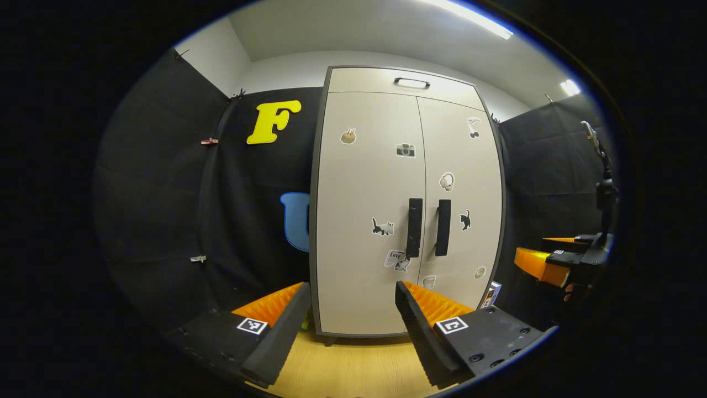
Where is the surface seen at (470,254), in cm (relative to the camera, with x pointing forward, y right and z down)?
(38.4, 32.6, 16.3)

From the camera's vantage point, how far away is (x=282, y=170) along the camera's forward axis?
0.80 meters

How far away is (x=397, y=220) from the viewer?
399mm

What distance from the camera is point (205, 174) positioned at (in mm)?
706

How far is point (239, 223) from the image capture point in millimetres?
764

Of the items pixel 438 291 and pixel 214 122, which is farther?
pixel 214 122

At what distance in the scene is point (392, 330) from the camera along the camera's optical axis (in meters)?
0.40

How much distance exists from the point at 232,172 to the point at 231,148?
16.8 centimetres

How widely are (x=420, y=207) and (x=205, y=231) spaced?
39.31 inches

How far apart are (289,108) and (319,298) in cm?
99.2

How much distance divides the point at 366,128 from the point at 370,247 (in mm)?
331

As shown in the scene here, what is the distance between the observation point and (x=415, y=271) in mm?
396

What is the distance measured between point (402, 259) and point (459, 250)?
0.16 m

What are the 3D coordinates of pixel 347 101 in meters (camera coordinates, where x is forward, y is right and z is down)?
(0.415, -0.009, -0.313)

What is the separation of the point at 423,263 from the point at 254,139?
979mm

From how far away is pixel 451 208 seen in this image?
392 mm

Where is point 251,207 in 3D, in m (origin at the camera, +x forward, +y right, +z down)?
(0.780, -0.497, 0.031)

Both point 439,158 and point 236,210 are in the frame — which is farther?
point 236,210

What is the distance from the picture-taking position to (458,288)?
385 mm

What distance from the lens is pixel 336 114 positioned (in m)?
0.41
